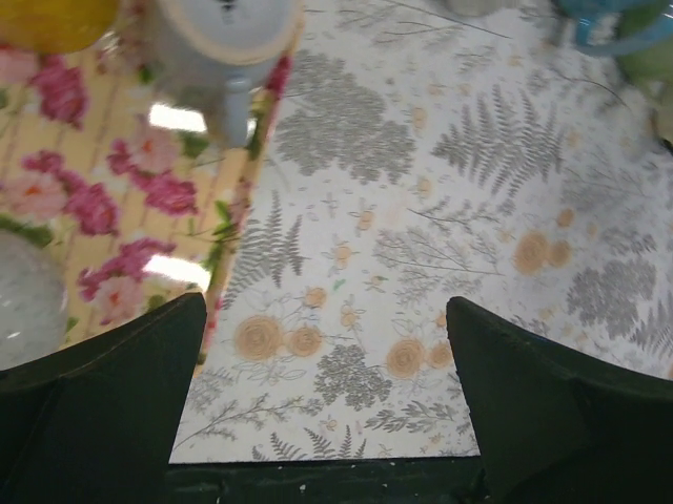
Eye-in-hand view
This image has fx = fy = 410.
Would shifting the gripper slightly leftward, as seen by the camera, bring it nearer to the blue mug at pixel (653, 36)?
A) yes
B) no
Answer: B
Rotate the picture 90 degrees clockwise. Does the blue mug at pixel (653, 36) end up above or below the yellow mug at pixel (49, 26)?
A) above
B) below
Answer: B
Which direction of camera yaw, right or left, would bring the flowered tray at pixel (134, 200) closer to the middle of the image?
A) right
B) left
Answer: B
